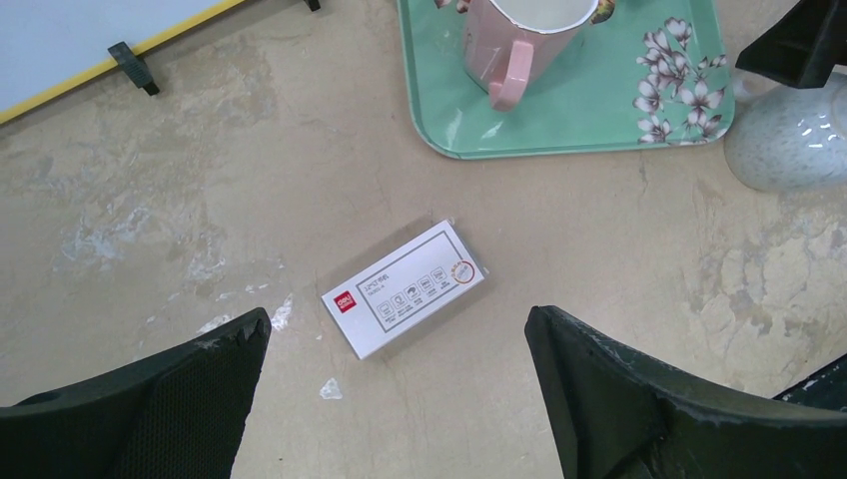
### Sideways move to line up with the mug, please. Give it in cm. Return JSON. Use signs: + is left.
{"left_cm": -6.5}

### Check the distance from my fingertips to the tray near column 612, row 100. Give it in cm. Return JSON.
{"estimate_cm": 34.6}

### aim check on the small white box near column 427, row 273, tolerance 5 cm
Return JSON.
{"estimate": false}

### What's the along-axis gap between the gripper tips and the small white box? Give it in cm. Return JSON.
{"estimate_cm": 11.9}

